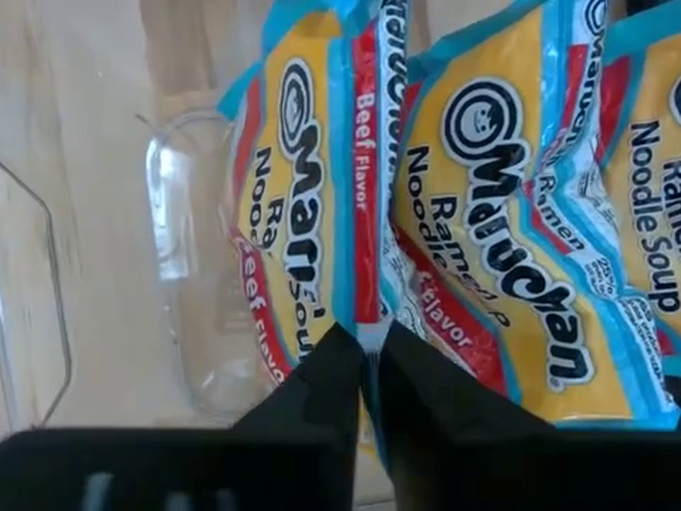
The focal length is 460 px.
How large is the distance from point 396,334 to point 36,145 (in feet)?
0.654

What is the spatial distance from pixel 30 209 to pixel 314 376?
0.640ft

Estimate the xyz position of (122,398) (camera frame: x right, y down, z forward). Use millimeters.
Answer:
(-101, 66, 208)

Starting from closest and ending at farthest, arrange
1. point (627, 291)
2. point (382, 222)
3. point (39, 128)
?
1. point (382, 222)
2. point (627, 291)
3. point (39, 128)

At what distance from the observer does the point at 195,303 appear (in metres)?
0.211

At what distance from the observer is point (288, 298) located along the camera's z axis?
0.398ft

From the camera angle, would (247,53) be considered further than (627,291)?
Yes

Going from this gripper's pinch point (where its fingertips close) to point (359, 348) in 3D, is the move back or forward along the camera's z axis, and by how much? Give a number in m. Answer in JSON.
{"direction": "back", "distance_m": 0.022}

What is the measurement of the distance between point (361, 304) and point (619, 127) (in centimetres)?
12.7

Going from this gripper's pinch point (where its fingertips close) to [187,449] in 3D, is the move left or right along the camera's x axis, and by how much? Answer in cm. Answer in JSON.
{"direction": "left", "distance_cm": 1.8}

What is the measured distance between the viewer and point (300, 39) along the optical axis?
0.114 meters

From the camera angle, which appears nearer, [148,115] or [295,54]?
[295,54]

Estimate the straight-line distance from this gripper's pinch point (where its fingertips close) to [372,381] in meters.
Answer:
0.017

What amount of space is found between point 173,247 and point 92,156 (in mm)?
56

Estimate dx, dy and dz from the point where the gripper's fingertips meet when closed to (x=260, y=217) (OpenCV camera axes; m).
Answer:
(-0.029, -0.030, 0.020)

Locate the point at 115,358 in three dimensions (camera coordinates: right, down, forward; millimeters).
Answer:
(-104, 48, 208)

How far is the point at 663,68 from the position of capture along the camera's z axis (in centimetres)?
16.0

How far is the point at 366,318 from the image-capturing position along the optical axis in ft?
0.326

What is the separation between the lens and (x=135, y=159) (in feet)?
0.683

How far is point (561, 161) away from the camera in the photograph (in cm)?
13.7

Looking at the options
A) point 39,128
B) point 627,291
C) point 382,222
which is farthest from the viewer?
point 39,128

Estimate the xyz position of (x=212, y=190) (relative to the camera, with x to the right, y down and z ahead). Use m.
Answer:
(-0.060, -0.030, 0.211)

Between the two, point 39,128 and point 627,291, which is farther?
point 39,128

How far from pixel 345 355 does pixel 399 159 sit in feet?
0.264

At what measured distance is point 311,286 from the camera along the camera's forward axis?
0.369ft

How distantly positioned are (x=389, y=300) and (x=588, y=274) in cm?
6.5

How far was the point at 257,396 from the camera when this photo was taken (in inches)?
8.40
